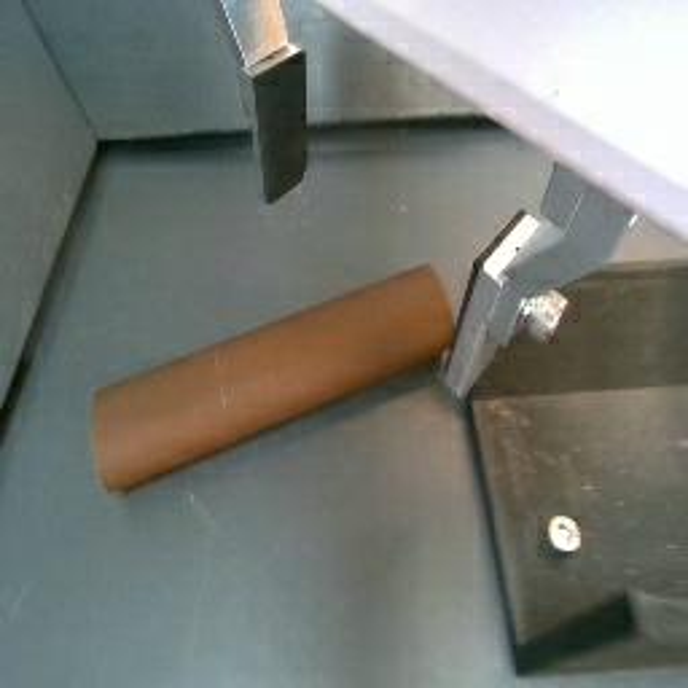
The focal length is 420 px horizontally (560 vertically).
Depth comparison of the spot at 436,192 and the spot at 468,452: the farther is the spot at 436,192.
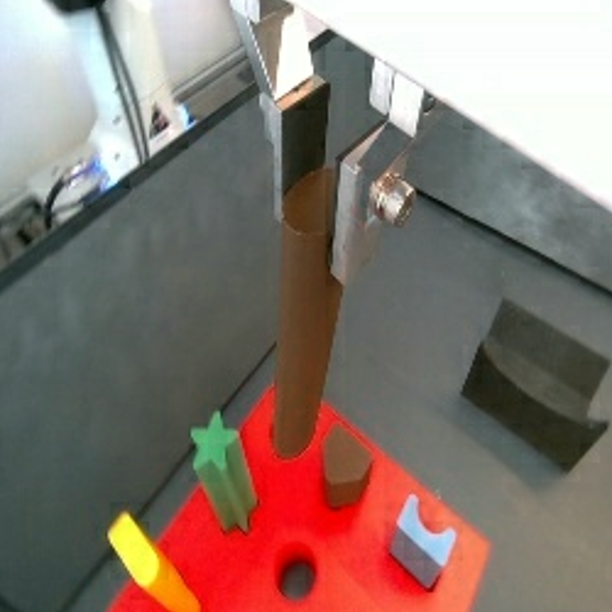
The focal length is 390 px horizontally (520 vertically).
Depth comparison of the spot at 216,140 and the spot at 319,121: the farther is the spot at 216,140.
